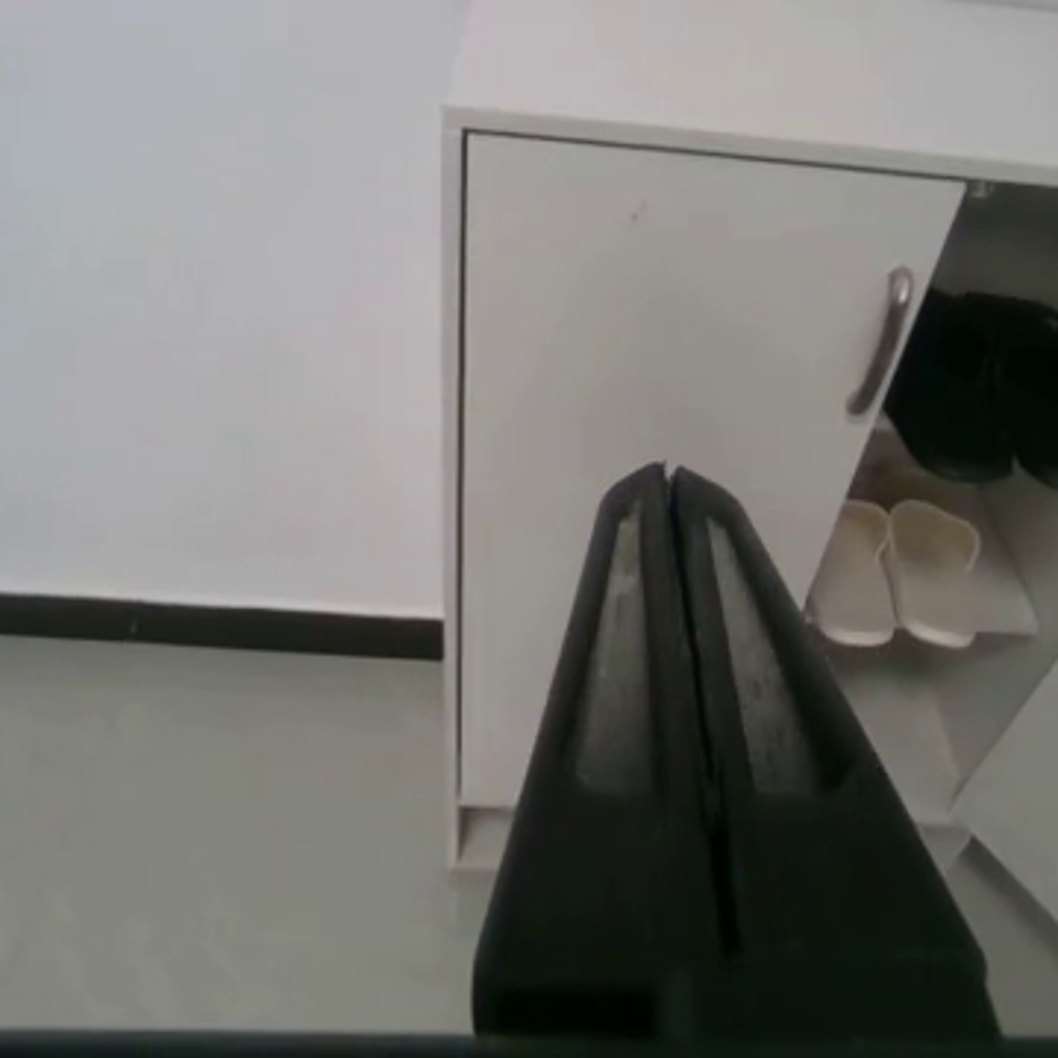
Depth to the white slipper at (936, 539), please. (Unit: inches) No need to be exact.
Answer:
Roughly 36 in from the viewpoint.
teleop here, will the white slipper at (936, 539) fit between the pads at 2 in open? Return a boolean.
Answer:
false
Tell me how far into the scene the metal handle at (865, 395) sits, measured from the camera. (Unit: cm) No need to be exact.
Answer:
57 cm, roughly.
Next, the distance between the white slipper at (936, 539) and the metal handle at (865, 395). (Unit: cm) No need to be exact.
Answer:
Somewhere around 38 cm.
